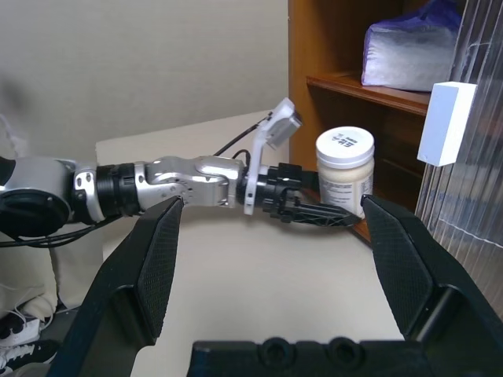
How broad is the white bottle, in m? Round it.
Answer: 0.05 metres
Guess the length of the white bottle. Use m. Round it.
Answer: 0.09 metres
